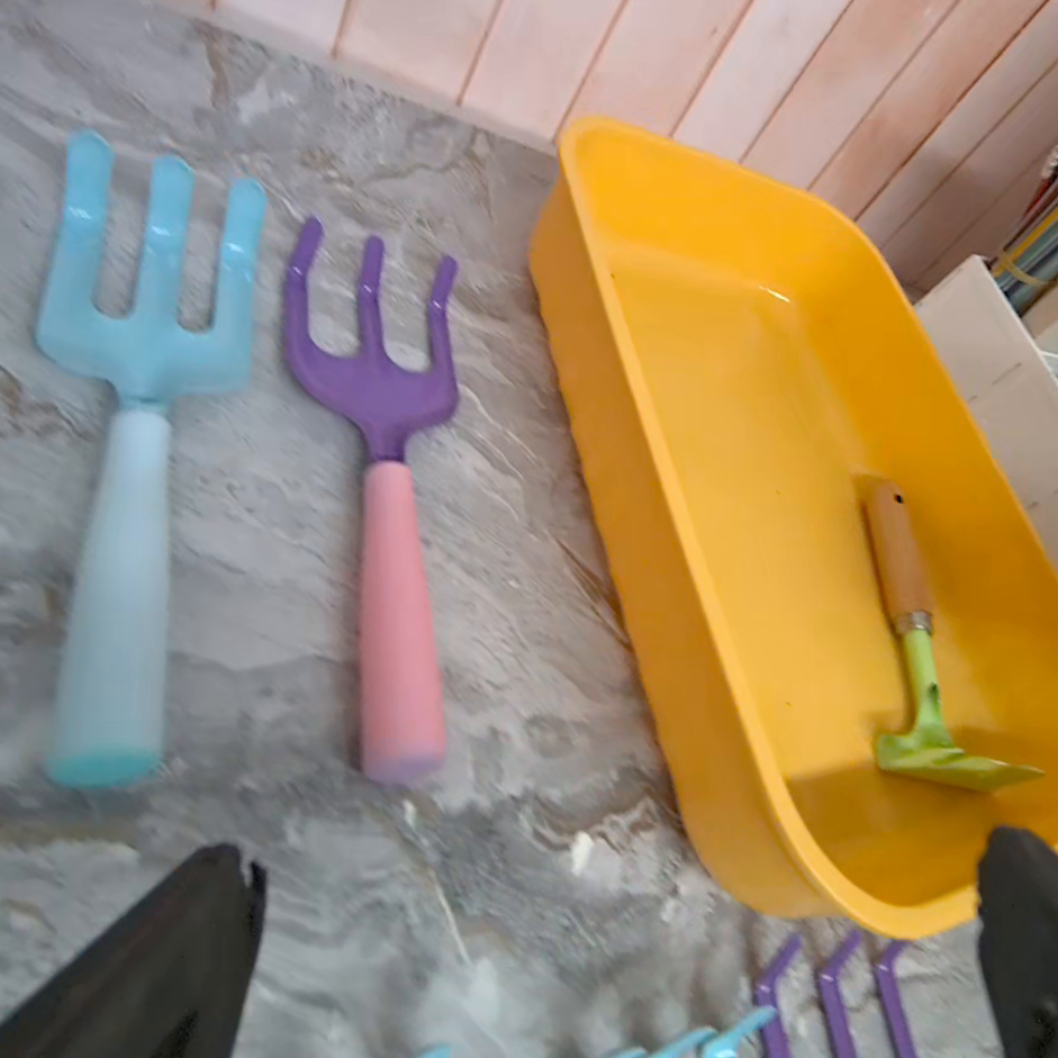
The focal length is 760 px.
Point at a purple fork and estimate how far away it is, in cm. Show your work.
Position in the image: (396, 401)
Endpoints: (369, 237), (374, 780)
Size in pixels = sqrt((374 - 369)^2 + (780 - 237)^2) = 543 px
Real size ≈ 20.5 cm
Depth = focal length * real size / size in pixels = 760 * 20.5 / 543 = 28.7 cm
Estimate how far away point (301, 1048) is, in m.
0.194
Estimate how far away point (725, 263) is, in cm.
46.5
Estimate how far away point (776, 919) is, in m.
0.282
